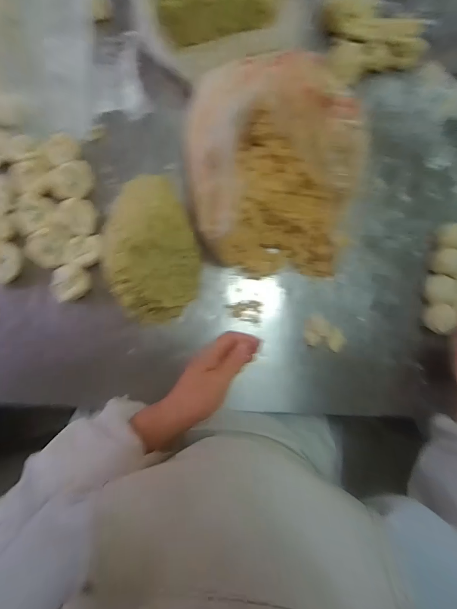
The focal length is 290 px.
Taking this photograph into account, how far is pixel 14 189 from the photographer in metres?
0.425

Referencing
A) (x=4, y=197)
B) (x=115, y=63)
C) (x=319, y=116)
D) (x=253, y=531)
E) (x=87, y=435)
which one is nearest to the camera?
(x=253, y=531)

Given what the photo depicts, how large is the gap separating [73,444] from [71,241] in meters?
0.274

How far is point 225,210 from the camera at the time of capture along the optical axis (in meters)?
0.360

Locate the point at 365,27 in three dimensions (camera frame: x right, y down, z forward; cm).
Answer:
(22.3, -45.2, 47.9)

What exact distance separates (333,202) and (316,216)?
0.028 meters

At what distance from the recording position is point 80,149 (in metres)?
0.446

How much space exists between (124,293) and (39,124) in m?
0.312

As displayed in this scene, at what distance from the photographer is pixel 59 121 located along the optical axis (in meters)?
0.459

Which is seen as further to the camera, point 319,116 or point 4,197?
point 4,197

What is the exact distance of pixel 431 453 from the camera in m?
0.377

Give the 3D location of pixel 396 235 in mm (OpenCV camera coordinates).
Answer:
(275, -112, 481)

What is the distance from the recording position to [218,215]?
0.366 metres

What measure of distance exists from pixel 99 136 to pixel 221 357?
1.279 ft

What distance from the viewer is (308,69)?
34.5cm

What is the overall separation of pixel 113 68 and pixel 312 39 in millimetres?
339

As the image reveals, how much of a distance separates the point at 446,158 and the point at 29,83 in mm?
697

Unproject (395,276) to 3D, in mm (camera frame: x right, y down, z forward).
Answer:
(268, -45, 471)

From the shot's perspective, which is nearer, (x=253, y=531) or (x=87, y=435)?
(x=253, y=531)

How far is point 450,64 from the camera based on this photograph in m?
0.527

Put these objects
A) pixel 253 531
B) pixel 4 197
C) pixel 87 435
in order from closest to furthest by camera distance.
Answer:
pixel 253 531 → pixel 87 435 → pixel 4 197

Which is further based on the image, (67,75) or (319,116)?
(67,75)

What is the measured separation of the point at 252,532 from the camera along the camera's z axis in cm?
24.1
